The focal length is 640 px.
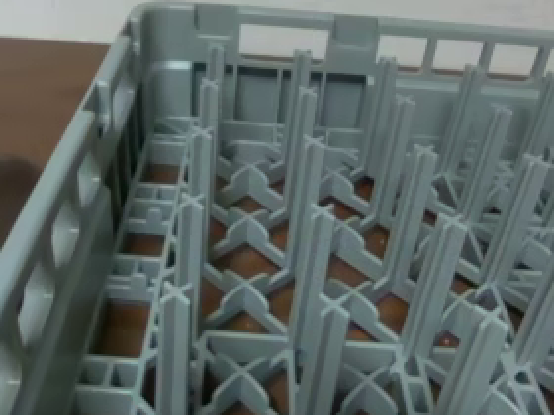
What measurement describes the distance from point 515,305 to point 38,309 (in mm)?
239

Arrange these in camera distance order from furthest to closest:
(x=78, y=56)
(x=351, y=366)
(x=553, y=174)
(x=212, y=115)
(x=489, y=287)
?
(x=78, y=56) > (x=553, y=174) > (x=212, y=115) > (x=489, y=287) > (x=351, y=366)

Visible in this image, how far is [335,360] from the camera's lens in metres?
0.239

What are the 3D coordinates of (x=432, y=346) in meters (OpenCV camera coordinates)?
(0.070, 0.062, 0.301)

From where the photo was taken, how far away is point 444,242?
0.270 meters

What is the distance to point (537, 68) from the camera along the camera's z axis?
0.443 m

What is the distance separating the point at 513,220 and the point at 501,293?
4.0 cm

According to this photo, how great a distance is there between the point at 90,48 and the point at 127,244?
0.973 feet

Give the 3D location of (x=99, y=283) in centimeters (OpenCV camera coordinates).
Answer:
(-8.5, 3.6, 30.7)

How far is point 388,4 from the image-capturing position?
57.2 cm

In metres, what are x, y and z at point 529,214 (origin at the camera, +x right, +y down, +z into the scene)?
(0.126, 0.003, 0.329)

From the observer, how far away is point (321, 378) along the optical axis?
243 mm

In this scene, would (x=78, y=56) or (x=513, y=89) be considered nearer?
(x=513, y=89)

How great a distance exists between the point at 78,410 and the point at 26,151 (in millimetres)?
224

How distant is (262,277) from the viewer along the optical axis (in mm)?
334

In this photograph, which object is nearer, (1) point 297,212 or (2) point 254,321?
(2) point 254,321

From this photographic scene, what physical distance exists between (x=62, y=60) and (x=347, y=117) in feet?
0.896

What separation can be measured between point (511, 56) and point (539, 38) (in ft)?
0.544

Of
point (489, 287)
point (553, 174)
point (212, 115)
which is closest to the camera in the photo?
point (489, 287)

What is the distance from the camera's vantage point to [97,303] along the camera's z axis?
0.994 ft

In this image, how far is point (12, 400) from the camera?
0.667 feet

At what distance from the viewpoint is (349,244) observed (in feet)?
1.209

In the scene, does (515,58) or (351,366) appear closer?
(351,366)
